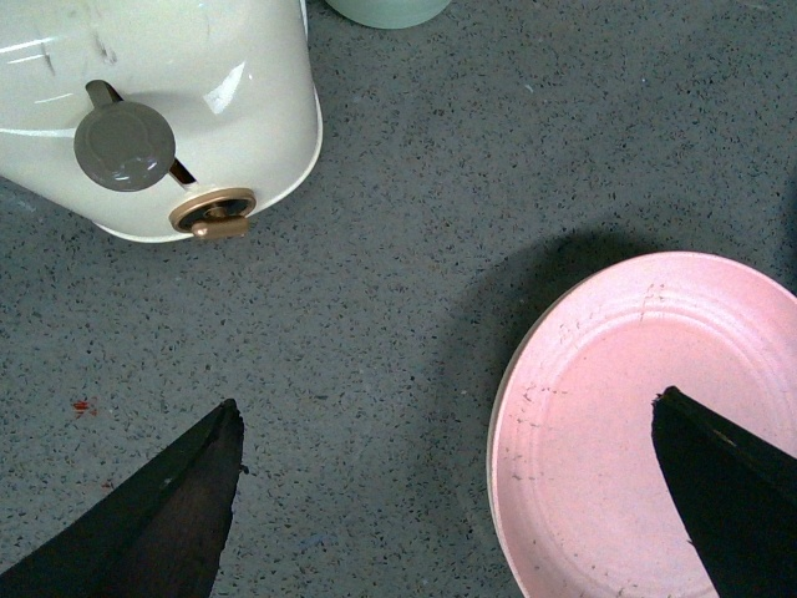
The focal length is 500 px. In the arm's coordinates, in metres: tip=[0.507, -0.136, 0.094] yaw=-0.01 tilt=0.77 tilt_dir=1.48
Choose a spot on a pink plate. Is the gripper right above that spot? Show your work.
Pink plate: pixel (585, 516)
Where the gripper would land: (383, 420)
Offset right in the image ≈ 0.112 m
Offset up in the image ≈ -0.050 m
Image right, in the arm's axes = (cos(yaw), sin(yaw)) = (cos(-0.01), sin(-0.01)) = (1.000, -0.010)
Image up, in the arm's axes = (-sin(yaw), cos(yaw)) = (0.010, 1.000)
Move = offset right × image right + offset up × image up = 0.112 × (1.000, -0.010) + (-0.050) × (0.010, 1.000) = (0.112, -0.051) m
Target = tip + move = (0.507, -0.136) + (0.112, -0.051) = (0.619, -0.187) m
Length of the move = √(0.112² + (-0.051)²) = 0.123 m
Lined up (within 0.02 m)? 0.123 ≥ 0.02, so no
